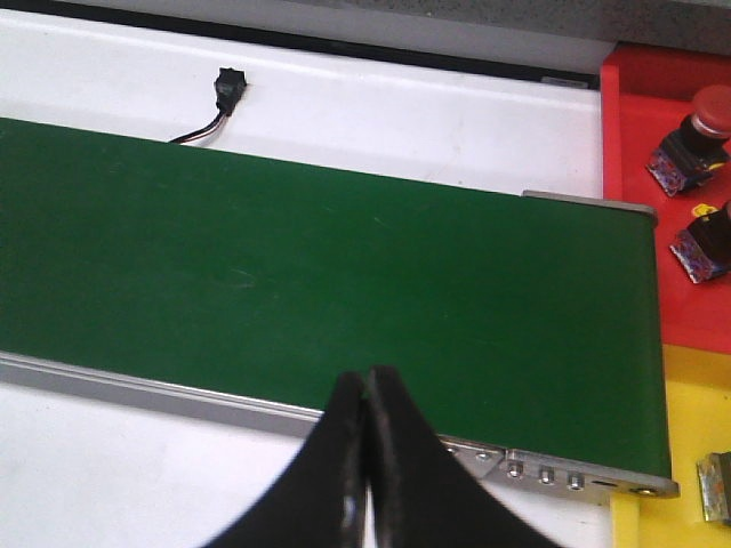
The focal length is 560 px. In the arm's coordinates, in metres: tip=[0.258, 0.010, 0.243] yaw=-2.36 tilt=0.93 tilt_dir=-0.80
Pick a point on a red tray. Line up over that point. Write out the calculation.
Red tray: at (651, 85)
Spot straight below the gripper: (373, 527)
Error right in the image ≈ 0.229 m
Error up in the image ≈ 0.323 m
Image right, in the arm's axes = (cos(yaw), sin(yaw)) = (cos(-2.36), sin(-2.36)) = (-0.710, -0.704)
Image up, in the arm's axes = (-sin(yaw), cos(yaw)) = (0.704, -0.710)
Move = error right * image right + error up * image up = 0.229 * (-0.710, -0.704) + 0.323 * (0.704, -0.710) = (0.065, -0.391) m
Goal = tip + move = (0.258, 0.010) + (0.065, -0.391) = (0.323, -0.381) m
Distance to move = sqrt(0.065^2 + (-0.391)^2) = 0.396 m
Lined up already (within 0.02 m)? 0.396 >= 0.02, so no
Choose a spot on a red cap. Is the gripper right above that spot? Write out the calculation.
Red cap: at (712, 102)
Spot straight below the gripper: (373, 527)
Error right in the image ≈ 0.220 m
Error up in the image ≈ 0.240 m
Image right, in the arm's axes = (cos(yaw), sin(yaw)) = (cos(-2.36), sin(-2.36)) = (-0.710, -0.704)
Image up, in the arm's axes = (-sin(yaw), cos(yaw)) = (0.704, -0.710)
Move = error right * image right + error up * image up = 0.220 * (-0.710, -0.704) + 0.240 * (0.704, -0.710) = (0.013, -0.325) m
Goal = tip + move = (0.258, 0.010) + (0.013, -0.325) = (0.271, -0.315) m
Distance to move = sqrt(0.013^2 + (-0.325)^2) = 0.325 m
Lined up (within 0.02 m)? 0.325 >= 0.02, so no
